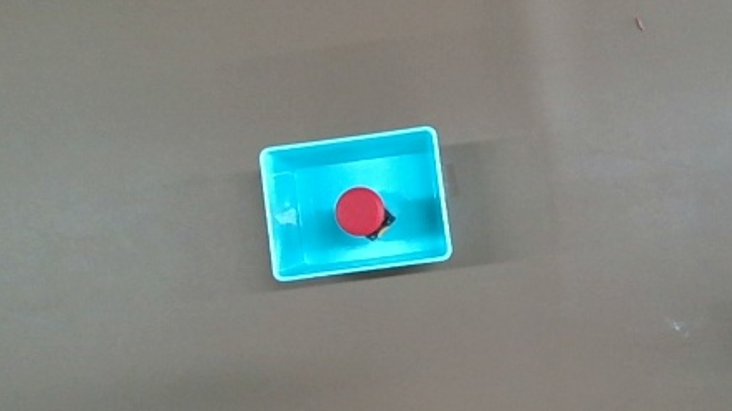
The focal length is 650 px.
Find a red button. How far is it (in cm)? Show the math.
Position in the image: (360, 210)
Endpoints: (335, 211), (385, 211)
Size in the image = 385 − 335 = 50 px
Real size ≈ 3.9 cm
Distance from the camera = focal length × real size ÷ size in the image = 650 × 3.9 ÷ 50 = 50.7 cm
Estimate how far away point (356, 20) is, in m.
0.594
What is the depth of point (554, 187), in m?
0.582
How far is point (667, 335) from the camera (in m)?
0.573
